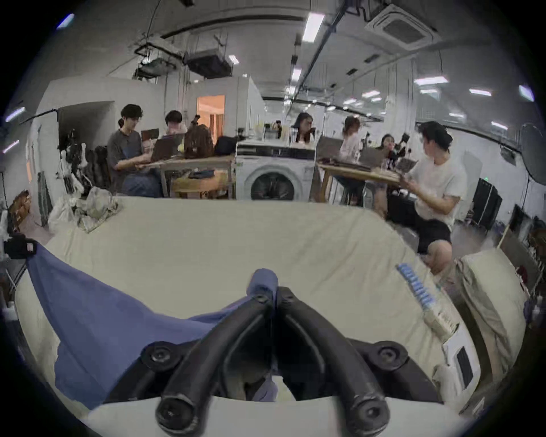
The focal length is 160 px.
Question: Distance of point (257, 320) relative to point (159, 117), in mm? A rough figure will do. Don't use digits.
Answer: six thousand five hundred sixty-two millimetres

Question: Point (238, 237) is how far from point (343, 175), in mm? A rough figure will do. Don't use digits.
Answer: nine hundred fifty-six millimetres

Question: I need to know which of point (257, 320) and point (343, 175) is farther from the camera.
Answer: point (343, 175)

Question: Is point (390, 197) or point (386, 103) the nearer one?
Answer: point (390, 197)

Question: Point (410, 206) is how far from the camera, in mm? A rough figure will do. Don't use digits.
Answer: nine hundred fifty-seven millimetres

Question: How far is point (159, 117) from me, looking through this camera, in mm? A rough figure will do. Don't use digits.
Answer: three thousand nine hundred sixty-seven millimetres

